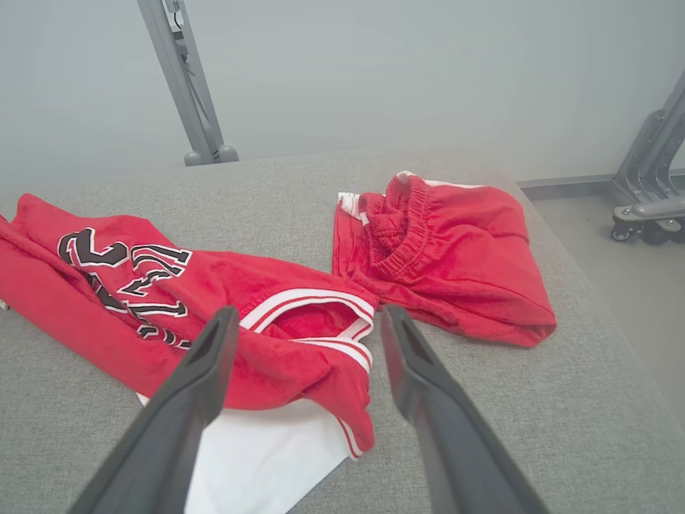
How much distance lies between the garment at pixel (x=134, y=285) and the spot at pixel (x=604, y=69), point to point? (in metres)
0.875 m
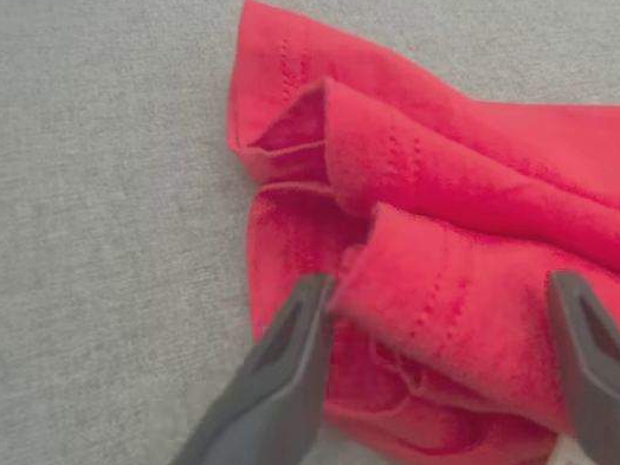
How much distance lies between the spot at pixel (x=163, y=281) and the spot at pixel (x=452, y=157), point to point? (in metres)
0.073 m
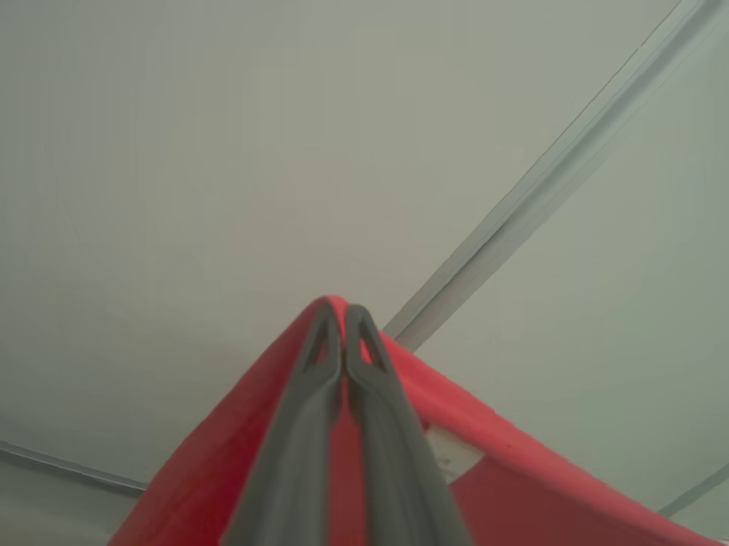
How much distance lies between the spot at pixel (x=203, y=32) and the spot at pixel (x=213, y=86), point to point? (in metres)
0.040 m
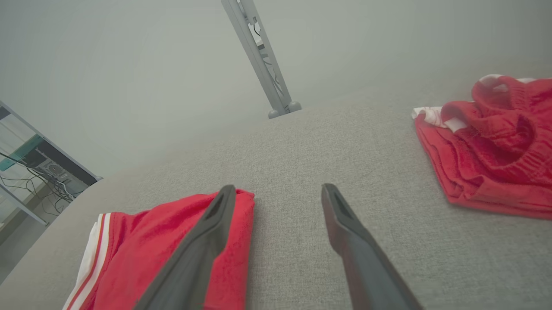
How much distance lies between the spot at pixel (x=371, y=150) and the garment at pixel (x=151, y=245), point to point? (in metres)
0.248 m
